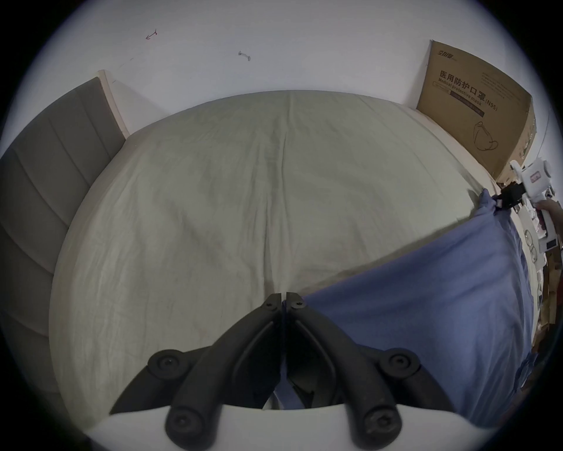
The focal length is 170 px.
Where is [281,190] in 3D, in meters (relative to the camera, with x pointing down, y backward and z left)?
(-0.042, -0.191, 0.000)

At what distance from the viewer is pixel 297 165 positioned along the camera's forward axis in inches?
8.53

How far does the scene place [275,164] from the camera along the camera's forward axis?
0.219m

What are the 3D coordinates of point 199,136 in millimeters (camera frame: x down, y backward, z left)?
(-194, -298, 176)

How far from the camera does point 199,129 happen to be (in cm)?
32.5

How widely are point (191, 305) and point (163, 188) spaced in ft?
0.600

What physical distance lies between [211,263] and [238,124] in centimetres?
30.9

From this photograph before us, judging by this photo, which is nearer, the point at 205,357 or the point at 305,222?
the point at 205,357

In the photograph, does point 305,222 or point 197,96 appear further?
point 197,96

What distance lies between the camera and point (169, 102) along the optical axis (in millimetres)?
454

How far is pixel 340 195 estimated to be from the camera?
0.606ft

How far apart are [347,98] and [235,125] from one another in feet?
1.438

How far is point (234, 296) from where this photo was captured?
12.8 centimetres

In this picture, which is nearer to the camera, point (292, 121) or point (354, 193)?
point (354, 193)

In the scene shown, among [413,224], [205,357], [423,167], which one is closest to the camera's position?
[205,357]

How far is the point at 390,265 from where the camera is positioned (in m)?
0.133

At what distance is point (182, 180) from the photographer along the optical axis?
0.701ft

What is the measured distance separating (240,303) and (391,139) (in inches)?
15.71

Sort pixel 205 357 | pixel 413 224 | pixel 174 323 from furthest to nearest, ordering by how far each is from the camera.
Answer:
pixel 413 224 → pixel 174 323 → pixel 205 357

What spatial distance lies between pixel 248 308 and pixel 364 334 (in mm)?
98

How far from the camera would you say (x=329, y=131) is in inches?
10.94

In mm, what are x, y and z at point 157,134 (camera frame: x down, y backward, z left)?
(-285, -369, 386)

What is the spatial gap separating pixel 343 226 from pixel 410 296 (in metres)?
0.100
